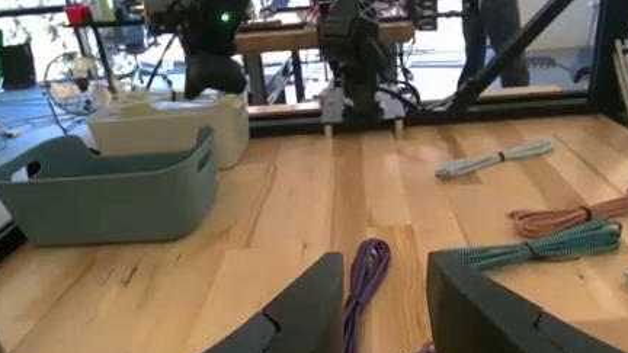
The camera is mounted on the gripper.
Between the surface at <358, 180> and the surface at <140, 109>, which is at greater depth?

The surface at <140, 109>.

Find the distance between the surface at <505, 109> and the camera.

705 mm.

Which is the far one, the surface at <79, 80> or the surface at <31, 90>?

The surface at <31, 90>.

